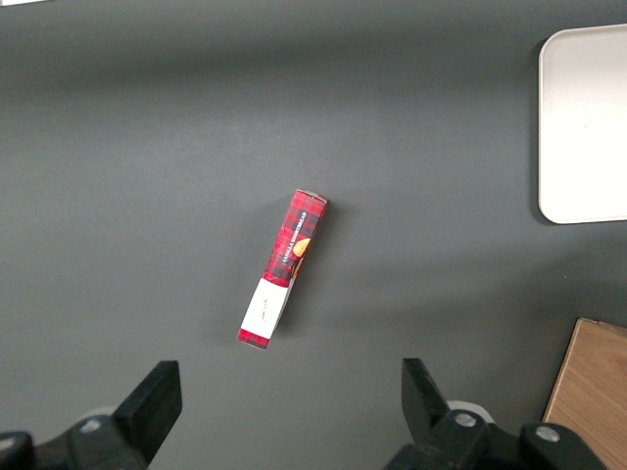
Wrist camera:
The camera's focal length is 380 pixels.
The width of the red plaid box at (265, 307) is 4.1 cm.
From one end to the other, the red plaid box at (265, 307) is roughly 21.3 cm.
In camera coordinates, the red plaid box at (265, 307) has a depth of 48.3 cm.
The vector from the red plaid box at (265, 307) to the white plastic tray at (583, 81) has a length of 52.9 cm.
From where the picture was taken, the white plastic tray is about 51.9 cm away.
